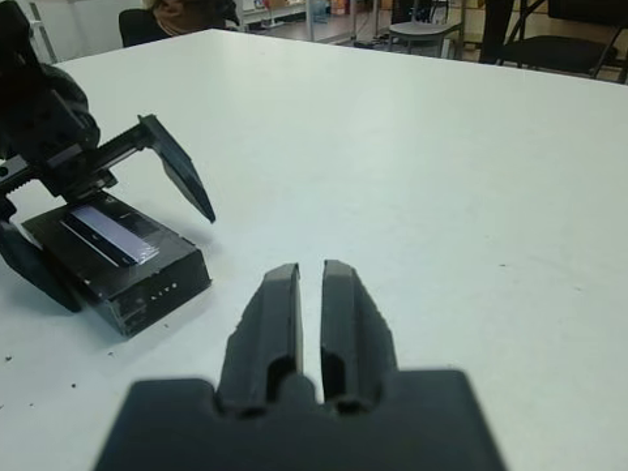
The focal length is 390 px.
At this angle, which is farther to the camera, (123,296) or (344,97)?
(344,97)

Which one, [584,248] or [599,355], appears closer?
[599,355]

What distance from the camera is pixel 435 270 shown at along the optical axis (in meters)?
0.219

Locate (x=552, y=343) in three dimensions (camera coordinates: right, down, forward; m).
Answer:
(0.109, 0.049, 0.172)

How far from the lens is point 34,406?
0.511ft

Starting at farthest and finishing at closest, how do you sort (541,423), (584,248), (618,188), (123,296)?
(618,188) > (584,248) > (123,296) > (541,423)

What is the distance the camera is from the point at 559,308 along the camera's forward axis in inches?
7.52

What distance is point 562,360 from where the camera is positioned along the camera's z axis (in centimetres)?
16.4

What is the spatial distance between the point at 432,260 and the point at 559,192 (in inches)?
5.26

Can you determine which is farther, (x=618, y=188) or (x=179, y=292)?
(x=618, y=188)

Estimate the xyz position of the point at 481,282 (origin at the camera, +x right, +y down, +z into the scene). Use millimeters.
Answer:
(91, 26, 210)

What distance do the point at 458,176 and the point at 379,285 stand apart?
0.151 metres

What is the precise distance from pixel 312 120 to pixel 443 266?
0.904 feet

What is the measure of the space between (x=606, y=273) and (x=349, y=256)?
0.462ft

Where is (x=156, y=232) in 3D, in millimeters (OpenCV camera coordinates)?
(-90, -1, 221)

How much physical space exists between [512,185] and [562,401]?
0.192 metres

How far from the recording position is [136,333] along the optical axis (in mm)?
190

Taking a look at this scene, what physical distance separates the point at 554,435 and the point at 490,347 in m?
0.043

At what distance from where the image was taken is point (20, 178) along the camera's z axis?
22.2cm

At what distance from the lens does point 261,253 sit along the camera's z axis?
0.241 meters

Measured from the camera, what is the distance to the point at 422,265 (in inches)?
8.84

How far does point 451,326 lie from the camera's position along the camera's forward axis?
0.600 ft

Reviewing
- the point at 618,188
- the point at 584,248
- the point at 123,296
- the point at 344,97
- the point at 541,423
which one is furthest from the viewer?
the point at 344,97
